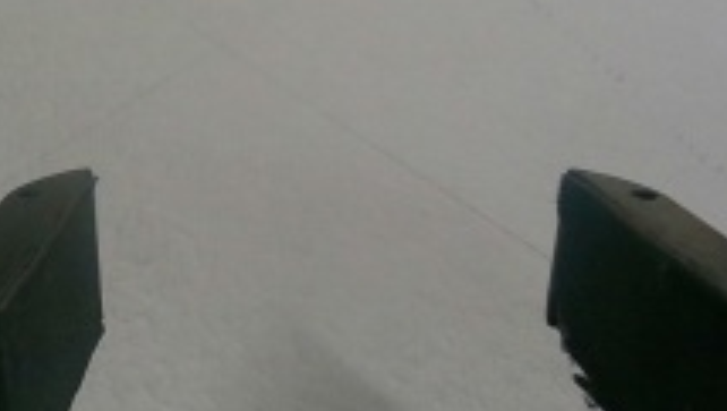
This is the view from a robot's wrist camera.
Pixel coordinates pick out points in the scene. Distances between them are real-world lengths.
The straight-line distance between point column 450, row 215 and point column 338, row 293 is 3.3 cm.
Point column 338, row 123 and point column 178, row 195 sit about 4.4 cm from each other.
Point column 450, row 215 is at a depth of 16.4 cm.
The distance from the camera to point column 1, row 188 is 14.5 cm.
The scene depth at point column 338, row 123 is 17.6 cm.
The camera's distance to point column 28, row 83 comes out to 16.6 cm.
